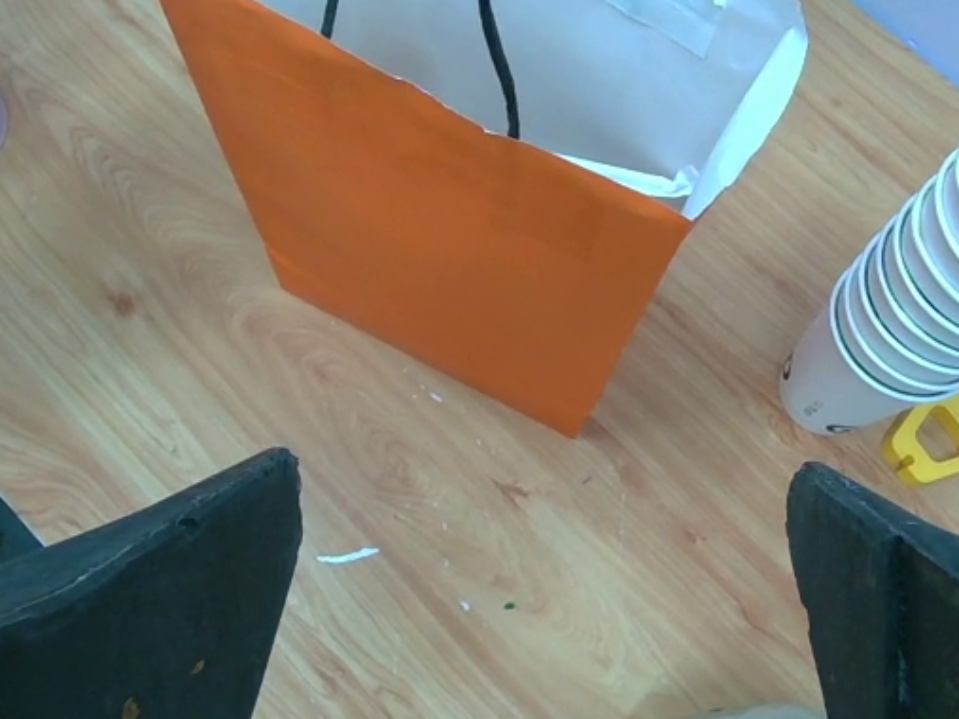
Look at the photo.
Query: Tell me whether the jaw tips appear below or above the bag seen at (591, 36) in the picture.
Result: In the picture, the jaw tips are below the bag seen at (591, 36).
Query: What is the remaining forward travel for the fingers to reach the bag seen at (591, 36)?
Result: 271 mm from the fingertips.
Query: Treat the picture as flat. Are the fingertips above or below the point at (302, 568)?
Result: In the picture, the fingertips are above the point at (302, 568).
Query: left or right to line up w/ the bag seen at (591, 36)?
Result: Right, that's it.
